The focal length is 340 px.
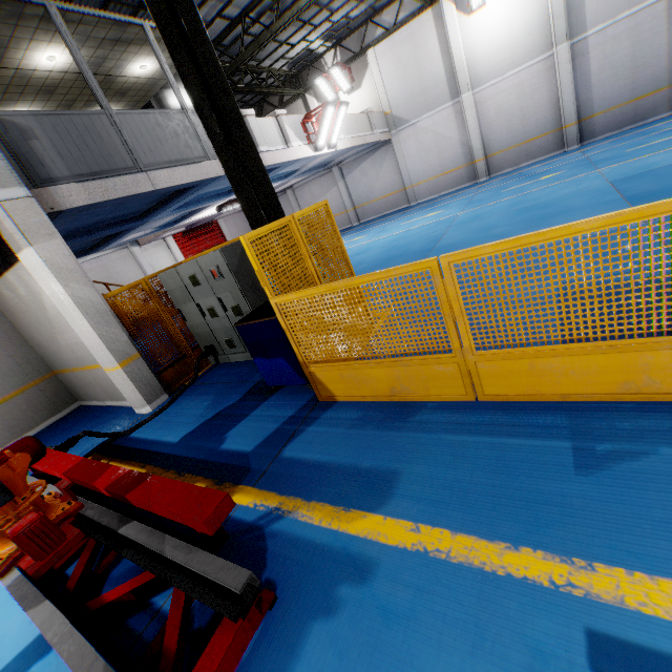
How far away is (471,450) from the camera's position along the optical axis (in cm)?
281

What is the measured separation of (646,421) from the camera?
96.7 inches

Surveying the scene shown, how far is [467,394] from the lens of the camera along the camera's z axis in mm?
3324

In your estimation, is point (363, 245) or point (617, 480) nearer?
point (617, 480)

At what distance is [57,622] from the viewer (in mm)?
2387

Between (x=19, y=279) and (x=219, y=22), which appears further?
(x=219, y=22)

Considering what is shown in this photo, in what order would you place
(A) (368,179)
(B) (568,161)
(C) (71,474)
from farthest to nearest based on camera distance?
(A) (368,179)
(B) (568,161)
(C) (71,474)

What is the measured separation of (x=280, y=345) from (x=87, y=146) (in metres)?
5.77

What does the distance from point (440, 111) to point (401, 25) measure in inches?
167

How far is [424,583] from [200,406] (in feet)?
15.4

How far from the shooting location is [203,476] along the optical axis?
3945mm

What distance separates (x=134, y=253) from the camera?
18.2 meters

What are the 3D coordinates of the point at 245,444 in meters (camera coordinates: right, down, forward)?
(-1.13, 1.36, 4.20)

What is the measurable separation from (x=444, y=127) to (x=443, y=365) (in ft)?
61.3

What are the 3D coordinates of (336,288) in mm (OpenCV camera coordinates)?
(5, -482, 3393)

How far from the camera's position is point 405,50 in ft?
54.7

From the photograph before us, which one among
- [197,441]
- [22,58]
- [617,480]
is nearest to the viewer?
[617,480]

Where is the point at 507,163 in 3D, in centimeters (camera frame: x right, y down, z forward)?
(874, -880, 1711)

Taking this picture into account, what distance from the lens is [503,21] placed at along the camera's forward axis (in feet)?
48.0

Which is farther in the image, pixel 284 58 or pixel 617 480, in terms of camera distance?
pixel 284 58

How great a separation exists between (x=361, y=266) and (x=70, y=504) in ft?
29.4

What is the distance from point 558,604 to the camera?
1752mm

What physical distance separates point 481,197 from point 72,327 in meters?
13.9
